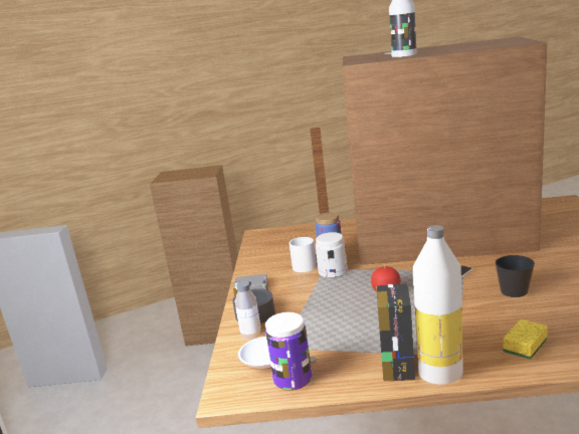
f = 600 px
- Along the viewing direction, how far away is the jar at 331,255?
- Around 1.62 m.
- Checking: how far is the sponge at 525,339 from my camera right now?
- The camera is 1.20 m from the sponge at 525,339.
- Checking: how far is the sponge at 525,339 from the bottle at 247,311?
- Roughly 0.61 m in a straight line.
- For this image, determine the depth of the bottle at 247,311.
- Estimated at 1.37 m.
